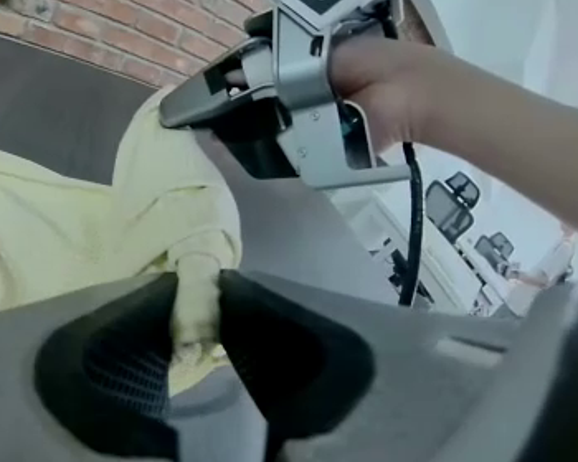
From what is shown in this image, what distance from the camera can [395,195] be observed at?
50.41 inches

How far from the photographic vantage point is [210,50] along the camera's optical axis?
49.3cm

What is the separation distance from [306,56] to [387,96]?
55 millimetres

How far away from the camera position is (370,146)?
0.468 ft

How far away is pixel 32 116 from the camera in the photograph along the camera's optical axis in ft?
0.625

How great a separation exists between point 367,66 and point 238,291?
13.6 cm

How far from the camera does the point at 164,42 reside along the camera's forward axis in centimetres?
41.4

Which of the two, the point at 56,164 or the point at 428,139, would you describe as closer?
the point at 428,139

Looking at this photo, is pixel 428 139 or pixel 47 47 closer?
pixel 428 139

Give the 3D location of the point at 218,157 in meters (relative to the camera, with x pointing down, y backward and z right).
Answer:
(-0.143, -0.467, -0.135)

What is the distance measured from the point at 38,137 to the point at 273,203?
0.406 meters

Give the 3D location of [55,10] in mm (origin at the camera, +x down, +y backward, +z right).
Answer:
(-434, -218, -454)

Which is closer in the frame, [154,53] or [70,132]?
[70,132]

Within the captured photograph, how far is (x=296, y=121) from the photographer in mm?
139

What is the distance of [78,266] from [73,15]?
1.818ft

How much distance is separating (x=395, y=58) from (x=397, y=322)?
137 mm

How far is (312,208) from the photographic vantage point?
0.598 m

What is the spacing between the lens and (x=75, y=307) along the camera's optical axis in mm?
57

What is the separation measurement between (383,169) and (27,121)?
39.7cm

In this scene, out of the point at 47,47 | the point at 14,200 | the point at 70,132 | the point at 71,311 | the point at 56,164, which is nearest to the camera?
the point at 71,311

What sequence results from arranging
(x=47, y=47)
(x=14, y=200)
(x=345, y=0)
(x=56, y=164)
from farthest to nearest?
(x=47, y=47)
(x=56, y=164)
(x=14, y=200)
(x=345, y=0)

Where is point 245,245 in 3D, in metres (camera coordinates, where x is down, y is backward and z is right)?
(0.021, -0.354, -0.059)

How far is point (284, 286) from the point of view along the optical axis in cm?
9.6
